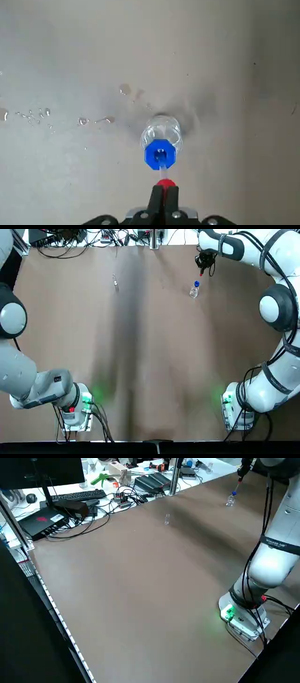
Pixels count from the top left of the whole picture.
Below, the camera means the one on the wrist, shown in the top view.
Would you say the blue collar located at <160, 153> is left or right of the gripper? left
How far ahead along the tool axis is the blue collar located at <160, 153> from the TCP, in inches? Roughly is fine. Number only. 4
